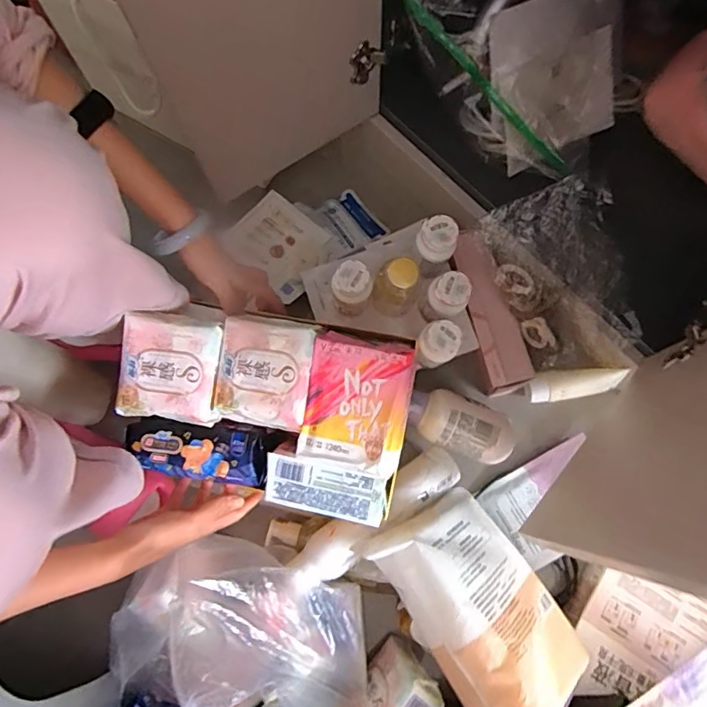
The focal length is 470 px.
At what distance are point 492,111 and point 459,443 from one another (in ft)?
1.45

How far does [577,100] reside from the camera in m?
0.64

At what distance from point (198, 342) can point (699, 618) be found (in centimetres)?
66.9

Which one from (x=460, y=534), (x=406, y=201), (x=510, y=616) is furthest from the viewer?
(x=406, y=201)

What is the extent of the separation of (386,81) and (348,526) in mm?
634

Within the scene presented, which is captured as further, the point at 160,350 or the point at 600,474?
the point at 600,474

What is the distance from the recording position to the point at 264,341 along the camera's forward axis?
1.545 feet

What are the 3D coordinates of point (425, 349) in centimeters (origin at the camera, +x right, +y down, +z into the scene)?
(8.6, -0.5, 56.9)

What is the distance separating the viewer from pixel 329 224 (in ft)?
2.52

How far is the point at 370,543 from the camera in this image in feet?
1.73

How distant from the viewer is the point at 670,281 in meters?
0.74

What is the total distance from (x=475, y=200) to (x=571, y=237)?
16.0 cm

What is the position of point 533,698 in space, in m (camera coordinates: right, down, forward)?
(0.173, 0.331, 0.455)

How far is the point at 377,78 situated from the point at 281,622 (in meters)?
0.72

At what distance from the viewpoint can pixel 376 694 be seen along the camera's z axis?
54.3cm

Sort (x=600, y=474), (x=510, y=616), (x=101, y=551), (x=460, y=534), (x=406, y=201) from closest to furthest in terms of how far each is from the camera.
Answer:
(x=101, y=551) → (x=510, y=616) → (x=460, y=534) → (x=600, y=474) → (x=406, y=201)

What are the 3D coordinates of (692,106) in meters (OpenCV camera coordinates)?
(0.434, -0.316, 0.607)

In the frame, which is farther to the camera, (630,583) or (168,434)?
(630,583)

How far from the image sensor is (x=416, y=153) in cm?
74.2

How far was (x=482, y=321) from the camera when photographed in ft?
2.15

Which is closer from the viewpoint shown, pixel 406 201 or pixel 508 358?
pixel 508 358

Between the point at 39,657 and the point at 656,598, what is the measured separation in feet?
2.35

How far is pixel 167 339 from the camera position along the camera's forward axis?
1.560 ft
